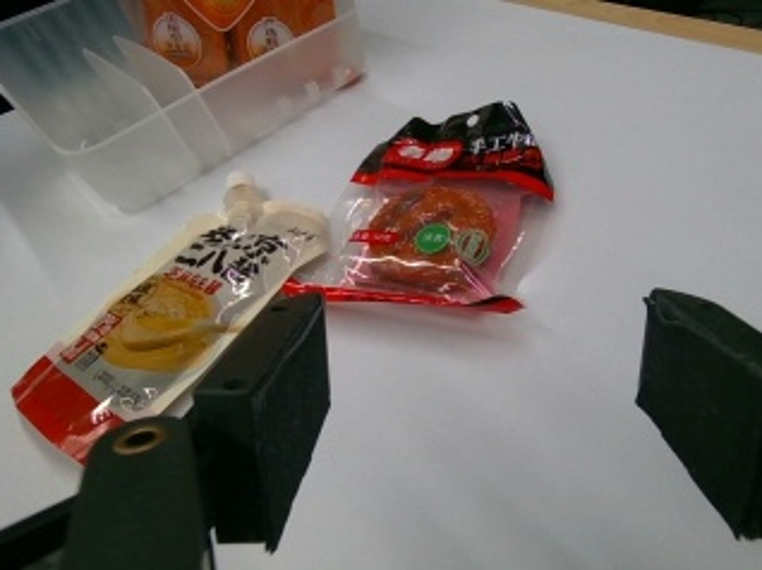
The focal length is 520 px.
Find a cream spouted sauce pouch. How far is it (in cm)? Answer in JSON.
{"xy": [111, 377], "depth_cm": 22.6}
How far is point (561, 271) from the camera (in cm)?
24.2
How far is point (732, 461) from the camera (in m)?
0.074
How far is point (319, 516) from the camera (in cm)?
18.4
